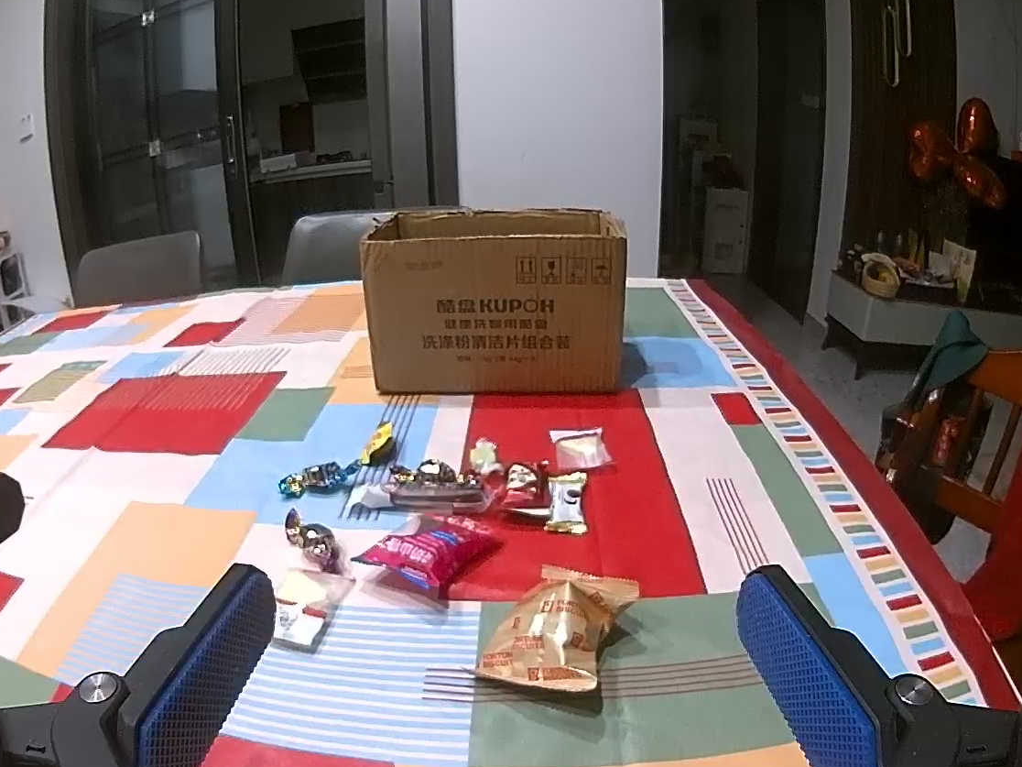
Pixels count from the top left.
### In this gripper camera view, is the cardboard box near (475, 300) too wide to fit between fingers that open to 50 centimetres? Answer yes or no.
No

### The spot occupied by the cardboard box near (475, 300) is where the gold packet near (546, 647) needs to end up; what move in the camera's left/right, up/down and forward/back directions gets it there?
4.5 centimetres to the left, then 20.0 centimetres up, then 24.2 centimetres forward

